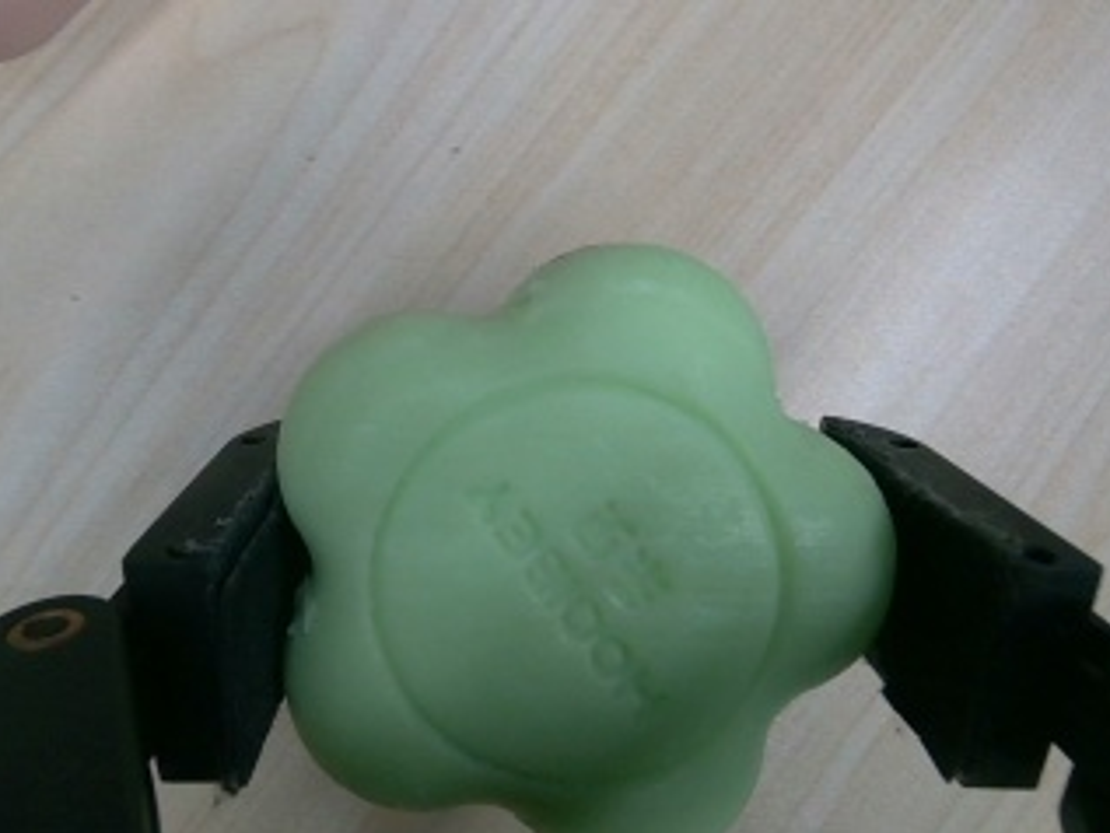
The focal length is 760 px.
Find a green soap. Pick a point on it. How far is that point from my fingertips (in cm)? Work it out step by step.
Where the fingertips would meet: pixel (565, 470), depth ≈ 11.4 cm
Green soap: pixel (600, 544), depth ≈ 6.9 cm
Ahead = object depth - fingertip depth = 6.9 - 11.4 = -4.5 cm
Right of the fingertips ≈ -0.1 cm
Down from the fingertips ≈ 0.4 cm
Straight-line distance = √(ahead² + right² + down²) = √((-4.5)² + (-0.1)² + 0.4²) = 4.5 cm
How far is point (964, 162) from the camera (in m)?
0.138
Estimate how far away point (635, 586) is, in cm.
6.9
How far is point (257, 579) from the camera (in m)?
0.073
